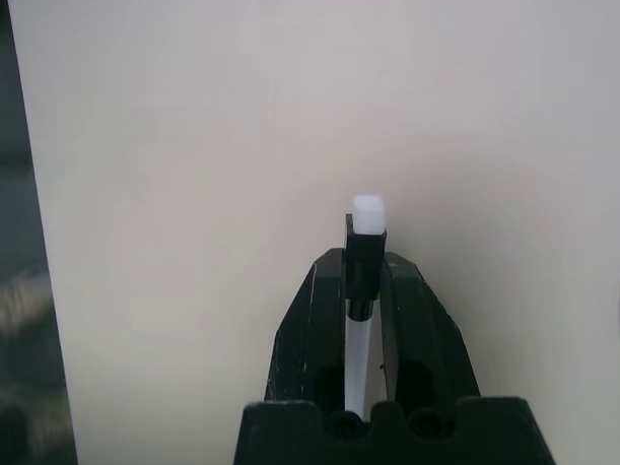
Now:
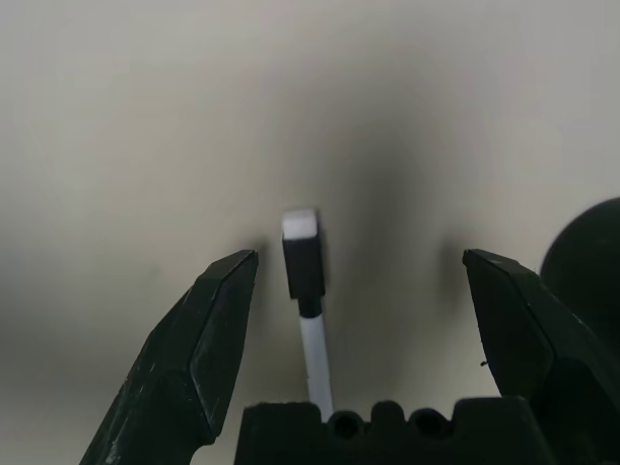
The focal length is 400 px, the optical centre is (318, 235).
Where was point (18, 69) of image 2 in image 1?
[219, 250]
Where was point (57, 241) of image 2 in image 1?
[240, 363]
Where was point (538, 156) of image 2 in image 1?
[588, 232]
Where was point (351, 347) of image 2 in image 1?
hidden
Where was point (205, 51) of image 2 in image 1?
[330, 214]
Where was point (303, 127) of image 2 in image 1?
[403, 249]
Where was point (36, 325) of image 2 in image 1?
[225, 436]
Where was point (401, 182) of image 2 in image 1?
[484, 273]
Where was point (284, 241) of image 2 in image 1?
moved
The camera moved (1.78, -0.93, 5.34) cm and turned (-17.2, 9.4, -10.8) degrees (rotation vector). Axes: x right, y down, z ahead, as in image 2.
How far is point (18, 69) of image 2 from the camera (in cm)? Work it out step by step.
Same point in image 1: (219, 250)
Lens distortion: small
With the camera's turn undone = (219, 250) rotated by (17.2, -9.4, 10.8) degrees = (150, 97)
Disparity in x = 150 - 18 = 132 px
Pixels from centre = 150 - 318 = -168 px
Depth = (focal length · move right - pixels from centre · move ahead) / disparity = (400 · 1.78 - (-168) · 5.34) / 132 = (712 - (-897.12)) / 132 = 1609.12 / 132 = 12.2 cm
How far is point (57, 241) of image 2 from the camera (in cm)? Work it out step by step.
Same point in image 1: (240, 363)
Lens distortion: small
With the camera's turn undone = (240, 363) rotated by (17.2, -9.4, 10.8) degrees = (162, 219)
Disparity in x = 162 - 57 = 105 px
Pixels from centre = 162 - 318 = -156 px
Depth = (focal length · move right - pixels from centre · move ahead) / disparity = (400 · 1.78 - (-156) · 5.34) / 105 = (712 - (-833.04)) / 105 = 1545.04 / 105 = 14.7 cm
